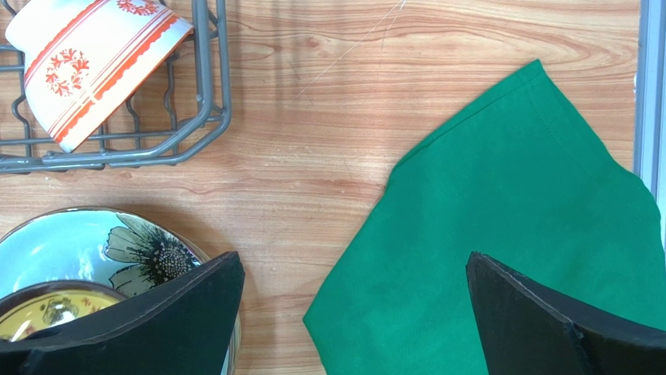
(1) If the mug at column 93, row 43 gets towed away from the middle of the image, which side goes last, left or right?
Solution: right
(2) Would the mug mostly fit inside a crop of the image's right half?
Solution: no
